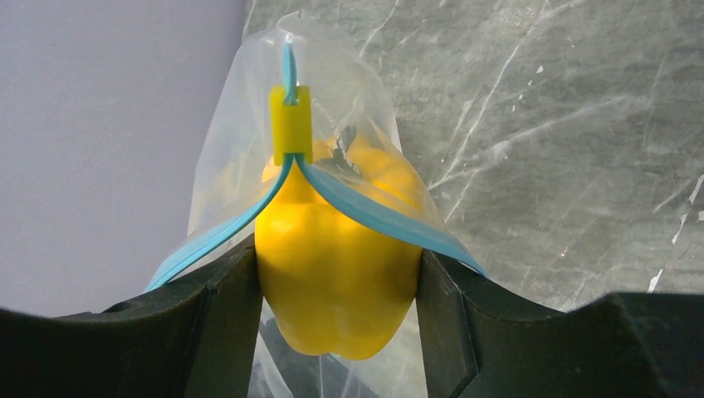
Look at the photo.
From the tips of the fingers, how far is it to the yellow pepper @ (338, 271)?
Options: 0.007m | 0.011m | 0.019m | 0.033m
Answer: 0.033m
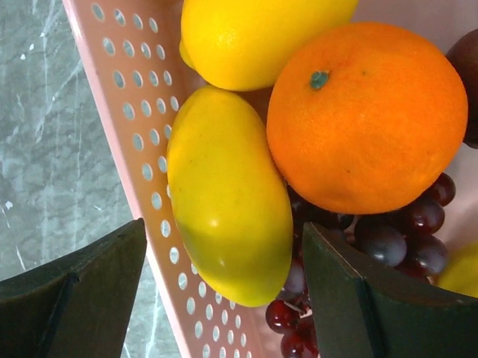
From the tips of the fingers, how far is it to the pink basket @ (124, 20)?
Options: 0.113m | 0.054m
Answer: 0.113m
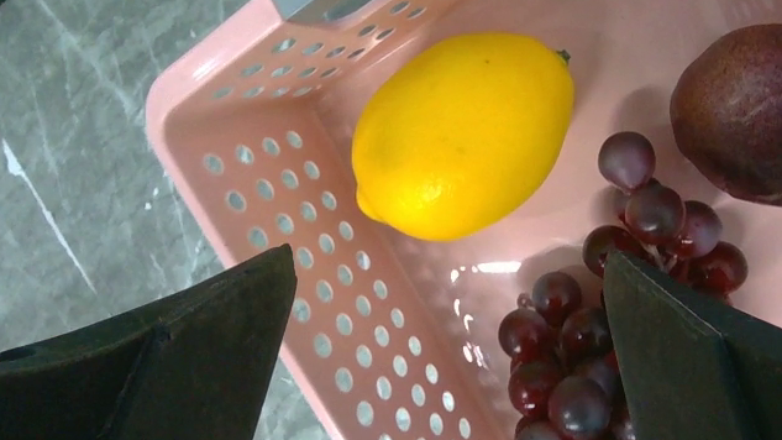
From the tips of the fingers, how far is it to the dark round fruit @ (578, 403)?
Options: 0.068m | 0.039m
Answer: 0.068m
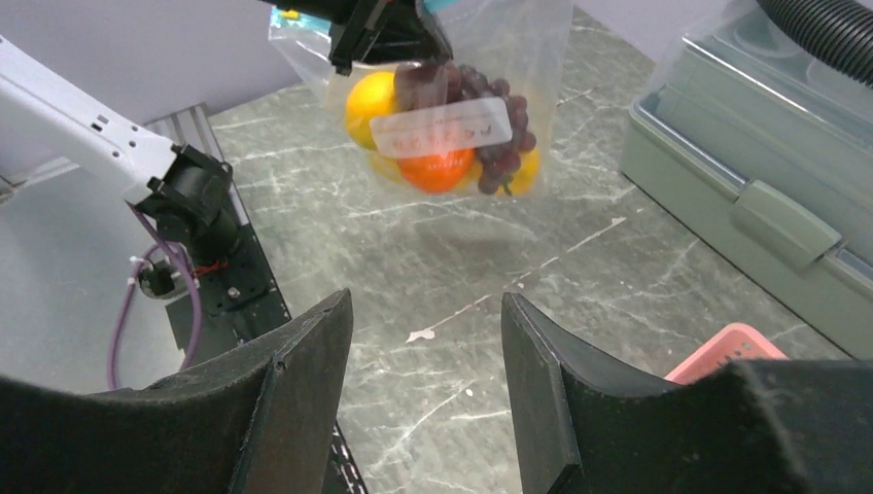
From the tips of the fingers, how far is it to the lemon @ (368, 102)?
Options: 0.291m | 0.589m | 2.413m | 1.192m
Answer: 0.291m
